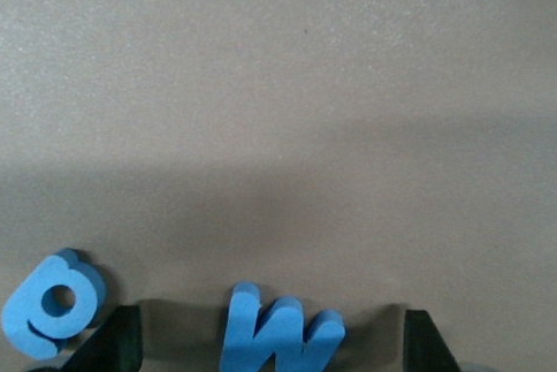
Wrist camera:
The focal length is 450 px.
Do the fingers need to come up or go down in the wrist cam's view to aim at the blue lowercase letter at pixel (53, 302)?
Answer:
Up.
Does the blue lowercase letter at pixel (53, 302) lie on the left-hand or right-hand side of the gripper?
Answer:
Left.
